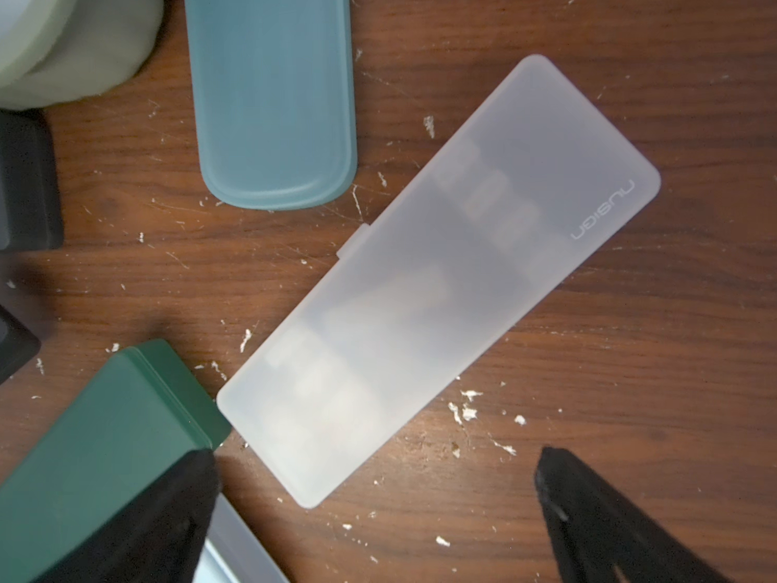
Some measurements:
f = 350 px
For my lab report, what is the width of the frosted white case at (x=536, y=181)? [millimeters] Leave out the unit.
68

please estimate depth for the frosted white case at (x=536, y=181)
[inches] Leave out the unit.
5.4

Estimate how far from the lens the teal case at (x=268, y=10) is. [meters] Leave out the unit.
0.157

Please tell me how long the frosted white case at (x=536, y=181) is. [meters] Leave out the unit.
0.195

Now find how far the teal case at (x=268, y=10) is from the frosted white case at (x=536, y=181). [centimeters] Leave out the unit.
13.6

